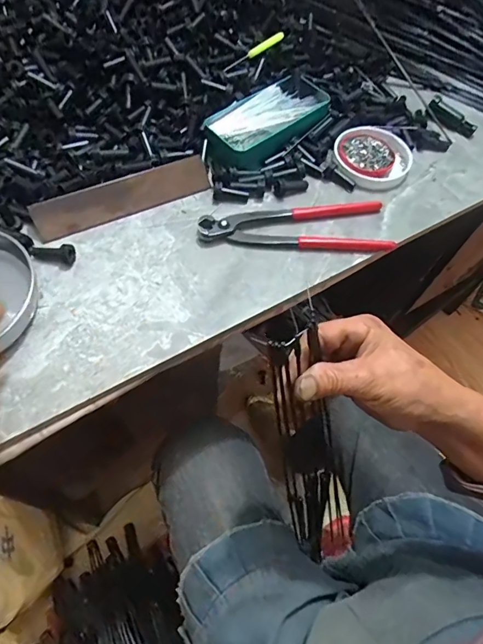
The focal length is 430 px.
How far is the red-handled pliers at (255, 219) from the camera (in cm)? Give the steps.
Edge pixels: (202, 242), (394, 242)
Actual span parallel to the image plane ≈ 19.5 cm
Span in pixels = 394 − 202 = 192 px
Distance = focal length × actual span ÷ span in pixels = 430 × 19.5 ÷ 192 = 43.7 cm
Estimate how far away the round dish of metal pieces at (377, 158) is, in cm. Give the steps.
Edge pixels: (334, 155), (412, 155)
Actual span parallel to the image plane ≈ 9.0 cm
Span in pixels = 412 − 334 = 78 px
Distance = focal length × actual span ÷ span in pixels = 430 × 9.0 ÷ 78 = 49.6 cm
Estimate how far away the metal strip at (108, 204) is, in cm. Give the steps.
Edge pixels: (34, 226), (205, 172)
Actual span parallel to the image plane ≈ 18.1 cm
Span in pixels = √((205 − 34)² + (226 − 172)²) = 179 px
Distance = focal length × actual span ÷ span in pixels = 430 × 18.1 ÷ 179 = 43.5 cm
